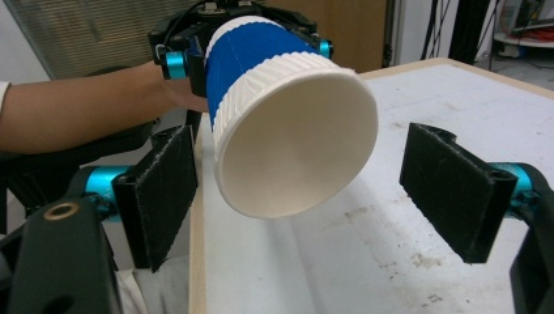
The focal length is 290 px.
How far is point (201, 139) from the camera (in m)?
0.452
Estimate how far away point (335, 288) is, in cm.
21.7
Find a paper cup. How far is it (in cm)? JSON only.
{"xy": [273, 170], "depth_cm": 12.0}
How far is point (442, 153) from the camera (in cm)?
8.8
